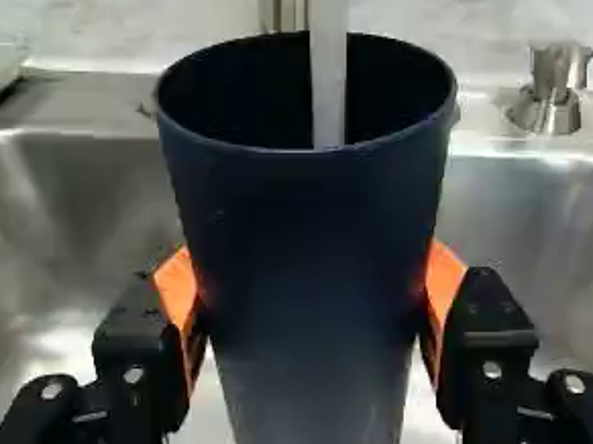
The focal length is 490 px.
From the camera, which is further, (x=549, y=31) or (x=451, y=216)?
(x=549, y=31)

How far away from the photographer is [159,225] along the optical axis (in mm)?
413

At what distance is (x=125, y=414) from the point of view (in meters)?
0.120

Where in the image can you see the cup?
(306, 267)

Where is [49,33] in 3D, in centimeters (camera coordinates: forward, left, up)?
(46.5, 24.3, 18.5)

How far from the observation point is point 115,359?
12.6cm

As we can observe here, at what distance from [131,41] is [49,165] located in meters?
0.148

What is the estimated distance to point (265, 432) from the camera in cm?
15.7

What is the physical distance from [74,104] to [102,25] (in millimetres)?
94

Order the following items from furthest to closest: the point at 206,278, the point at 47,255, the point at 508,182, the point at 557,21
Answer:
the point at 47,255, the point at 557,21, the point at 508,182, the point at 206,278

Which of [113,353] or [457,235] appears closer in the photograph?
[113,353]

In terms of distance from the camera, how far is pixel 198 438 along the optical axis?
0.408 m

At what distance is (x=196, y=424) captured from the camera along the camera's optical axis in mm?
414

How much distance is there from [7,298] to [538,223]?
43.3 centimetres

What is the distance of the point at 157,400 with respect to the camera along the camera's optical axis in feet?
0.425

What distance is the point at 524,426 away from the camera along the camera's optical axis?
12.1 centimetres

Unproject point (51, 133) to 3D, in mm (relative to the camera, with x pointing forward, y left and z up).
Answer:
(386, 195, 71)

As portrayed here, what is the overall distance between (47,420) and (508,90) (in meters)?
0.405
